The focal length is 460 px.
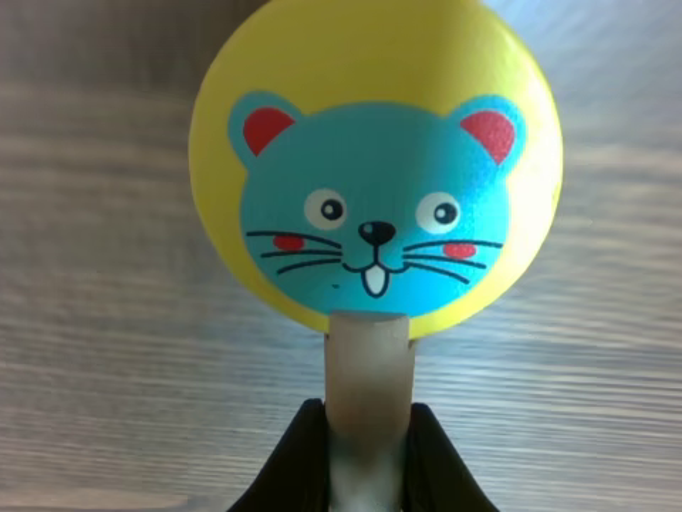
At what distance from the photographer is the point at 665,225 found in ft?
0.410

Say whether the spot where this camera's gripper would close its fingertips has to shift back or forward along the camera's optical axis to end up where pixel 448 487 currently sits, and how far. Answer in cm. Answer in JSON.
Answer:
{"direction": "back", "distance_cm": 3.5}

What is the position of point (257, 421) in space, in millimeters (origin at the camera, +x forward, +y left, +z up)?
(173, 31, -61)

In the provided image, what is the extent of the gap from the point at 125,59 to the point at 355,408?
0.100 meters

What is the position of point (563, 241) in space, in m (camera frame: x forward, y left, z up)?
(0.130, -0.064, 0.004)

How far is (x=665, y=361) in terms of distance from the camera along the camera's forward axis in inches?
5.76

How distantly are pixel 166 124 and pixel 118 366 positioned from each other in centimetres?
9.0

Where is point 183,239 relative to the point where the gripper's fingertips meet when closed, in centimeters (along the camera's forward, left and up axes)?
(4.4, 5.1, 3.9)

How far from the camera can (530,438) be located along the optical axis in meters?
0.167

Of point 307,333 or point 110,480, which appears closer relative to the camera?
point 307,333

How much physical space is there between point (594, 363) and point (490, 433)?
0.046 m

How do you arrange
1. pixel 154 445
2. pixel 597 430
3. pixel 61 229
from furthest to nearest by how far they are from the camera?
pixel 154 445, pixel 597 430, pixel 61 229

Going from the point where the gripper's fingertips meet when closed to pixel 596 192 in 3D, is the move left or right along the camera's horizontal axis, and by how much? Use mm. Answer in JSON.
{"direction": "right", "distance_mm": 65}

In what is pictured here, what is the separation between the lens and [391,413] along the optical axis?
0.080 metres

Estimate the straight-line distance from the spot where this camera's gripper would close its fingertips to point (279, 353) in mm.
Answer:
67

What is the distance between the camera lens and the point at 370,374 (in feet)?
0.258

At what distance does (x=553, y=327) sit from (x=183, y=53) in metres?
0.132

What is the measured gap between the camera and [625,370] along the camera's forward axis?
14.9 cm

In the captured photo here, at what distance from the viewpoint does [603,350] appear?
146 mm

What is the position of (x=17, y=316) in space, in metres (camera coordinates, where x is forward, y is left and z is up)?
(0.158, 0.106, -0.020)

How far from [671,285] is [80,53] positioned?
0.176 meters

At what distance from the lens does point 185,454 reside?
18.4 cm

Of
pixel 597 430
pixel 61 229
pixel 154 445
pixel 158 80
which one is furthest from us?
pixel 154 445

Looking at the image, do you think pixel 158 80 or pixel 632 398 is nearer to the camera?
pixel 158 80

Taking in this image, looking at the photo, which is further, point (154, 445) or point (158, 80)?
point (154, 445)

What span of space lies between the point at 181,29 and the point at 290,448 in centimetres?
9.8

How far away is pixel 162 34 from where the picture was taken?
0.372 ft
